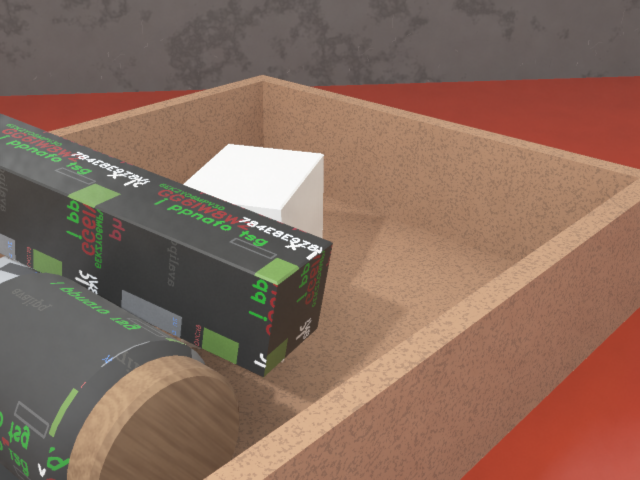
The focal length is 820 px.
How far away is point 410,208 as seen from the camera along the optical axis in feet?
1.764

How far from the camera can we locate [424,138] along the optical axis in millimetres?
512

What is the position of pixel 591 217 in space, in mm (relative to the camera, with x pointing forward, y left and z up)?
(382, -126, 10)

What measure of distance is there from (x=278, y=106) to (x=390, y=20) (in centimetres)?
29.9

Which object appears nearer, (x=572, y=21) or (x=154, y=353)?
(x=154, y=353)

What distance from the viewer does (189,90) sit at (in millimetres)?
836

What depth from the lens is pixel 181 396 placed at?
271 mm

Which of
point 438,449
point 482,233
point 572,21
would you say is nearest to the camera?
point 438,449

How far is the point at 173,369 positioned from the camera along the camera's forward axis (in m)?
0.271

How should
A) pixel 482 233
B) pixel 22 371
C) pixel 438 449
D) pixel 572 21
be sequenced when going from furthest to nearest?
pixel 572 21 → pixel 482 233 → pixel 438 449 → pixel 22 371

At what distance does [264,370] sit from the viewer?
315 millimetres

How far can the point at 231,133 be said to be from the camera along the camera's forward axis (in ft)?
1.910

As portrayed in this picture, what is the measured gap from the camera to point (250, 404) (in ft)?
1.213

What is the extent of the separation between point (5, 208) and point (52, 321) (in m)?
0.086

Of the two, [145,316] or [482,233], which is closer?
[145,316]

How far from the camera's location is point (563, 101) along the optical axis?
0.816 meters

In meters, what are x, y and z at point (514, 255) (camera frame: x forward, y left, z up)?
(0.496, -0.117, -0.009)

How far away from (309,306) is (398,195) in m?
0.221

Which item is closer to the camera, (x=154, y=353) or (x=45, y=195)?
(x=154, y=353)

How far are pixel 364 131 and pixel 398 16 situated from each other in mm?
338

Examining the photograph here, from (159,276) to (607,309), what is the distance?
227 mm

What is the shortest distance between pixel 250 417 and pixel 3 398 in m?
0.115

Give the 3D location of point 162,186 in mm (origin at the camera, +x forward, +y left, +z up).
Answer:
(353, 68, 23)
